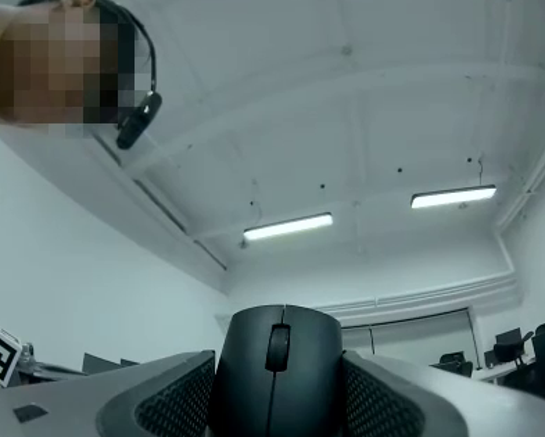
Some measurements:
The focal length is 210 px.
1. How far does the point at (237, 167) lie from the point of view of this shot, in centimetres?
Somewhere near 276.1 centimetres.
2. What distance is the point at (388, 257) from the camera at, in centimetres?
The point at (388, 257) sits about 333.8 centimetres away.
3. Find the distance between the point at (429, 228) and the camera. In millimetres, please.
Approximately 3312 millimetres.
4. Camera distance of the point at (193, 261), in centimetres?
Roughly 355.4 centimetres.
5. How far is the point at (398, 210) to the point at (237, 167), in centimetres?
About 256.3 centimetres apart.
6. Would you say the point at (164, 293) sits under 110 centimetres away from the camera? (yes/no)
no
